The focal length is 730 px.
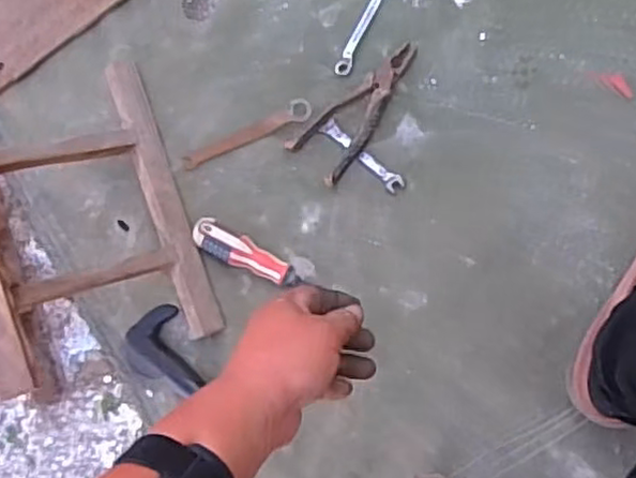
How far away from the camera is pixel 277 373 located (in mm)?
456

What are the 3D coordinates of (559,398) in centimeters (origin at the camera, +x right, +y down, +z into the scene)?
(23.3, 15.3, 70.1)

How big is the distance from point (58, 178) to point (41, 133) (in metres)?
0.056

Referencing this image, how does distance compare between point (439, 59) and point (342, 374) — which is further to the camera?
point (439, 59)

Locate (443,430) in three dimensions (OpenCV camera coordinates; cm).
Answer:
(12.6, 19.1, 73.7)

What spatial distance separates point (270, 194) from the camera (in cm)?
79.2

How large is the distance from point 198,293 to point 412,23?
364 millimetres

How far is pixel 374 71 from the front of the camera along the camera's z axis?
749mm

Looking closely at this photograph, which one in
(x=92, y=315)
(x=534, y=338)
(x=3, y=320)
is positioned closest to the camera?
(x=3, y=320)

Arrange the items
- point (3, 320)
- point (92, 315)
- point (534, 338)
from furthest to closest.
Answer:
point (92, 315) → point (534, 338) → point (3, 320)

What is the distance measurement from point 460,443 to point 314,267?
0.232 m

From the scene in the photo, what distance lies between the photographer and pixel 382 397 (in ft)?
2.470

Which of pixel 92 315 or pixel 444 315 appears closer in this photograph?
pixel 444 315

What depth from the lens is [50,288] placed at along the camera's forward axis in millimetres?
727

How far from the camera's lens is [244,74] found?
80.3cm

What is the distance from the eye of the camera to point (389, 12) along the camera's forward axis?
75.4cm

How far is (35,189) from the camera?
0.883 meters

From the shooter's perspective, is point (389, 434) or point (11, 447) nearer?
point (389, 434)

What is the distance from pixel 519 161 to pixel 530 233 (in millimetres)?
73

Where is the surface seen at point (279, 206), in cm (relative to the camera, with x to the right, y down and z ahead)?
(-4.0, -3.5, 79.0)

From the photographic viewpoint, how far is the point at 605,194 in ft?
2.277

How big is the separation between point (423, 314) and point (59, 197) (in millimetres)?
444

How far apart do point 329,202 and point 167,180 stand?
17.8cm
